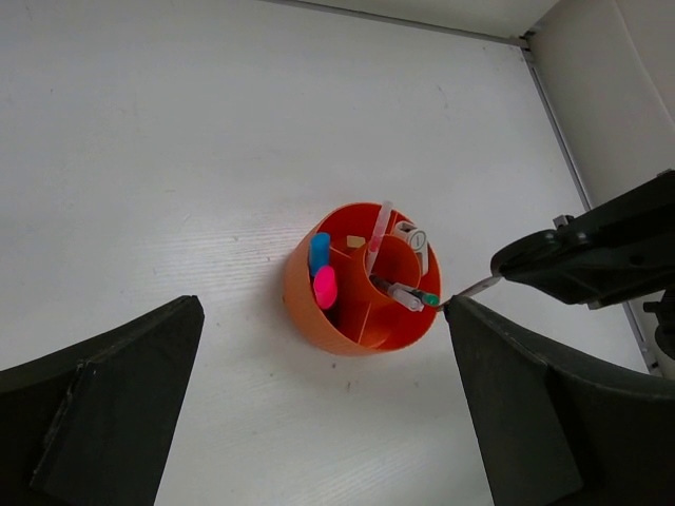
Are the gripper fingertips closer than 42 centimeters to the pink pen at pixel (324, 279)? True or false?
true
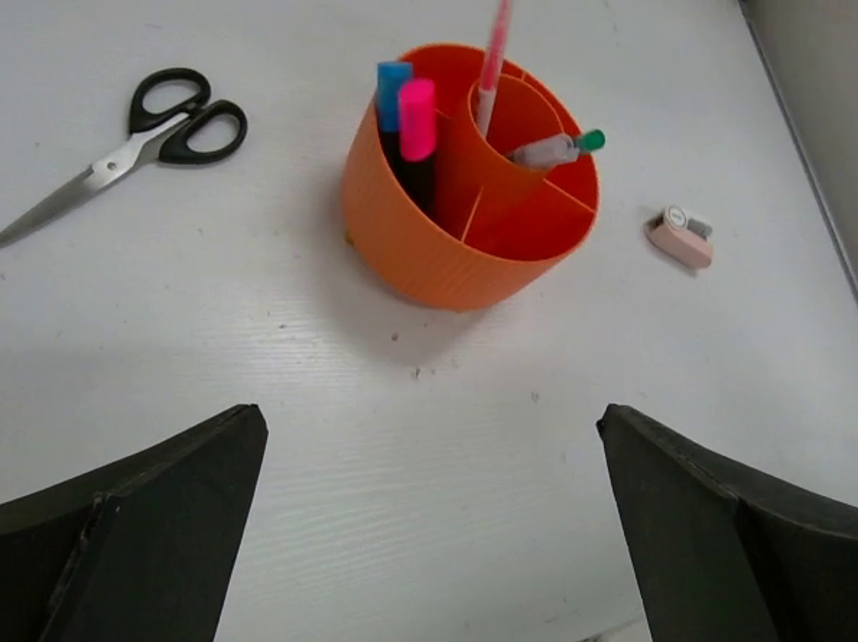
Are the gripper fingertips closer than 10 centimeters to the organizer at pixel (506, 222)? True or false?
false
